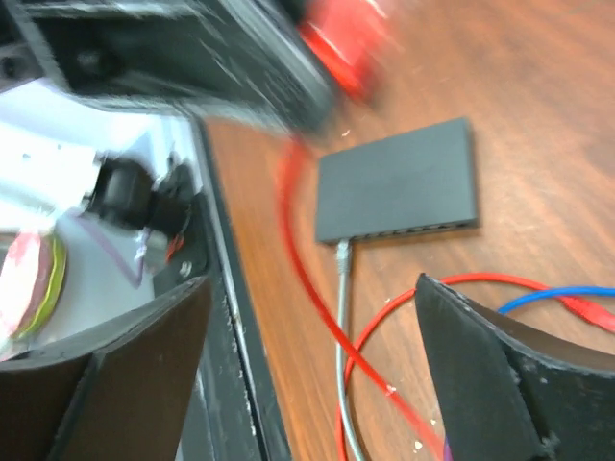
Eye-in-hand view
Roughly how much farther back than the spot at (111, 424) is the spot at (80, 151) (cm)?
34.9 cm, approximately.
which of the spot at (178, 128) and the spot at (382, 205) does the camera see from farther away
The spot at (178, 128) is further.
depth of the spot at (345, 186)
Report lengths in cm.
It's about 39.2 cm away.
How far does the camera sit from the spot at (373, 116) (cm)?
About 42.9 cm from the camera.
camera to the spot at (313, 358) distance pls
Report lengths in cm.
Its depth is about 38.7 cm.
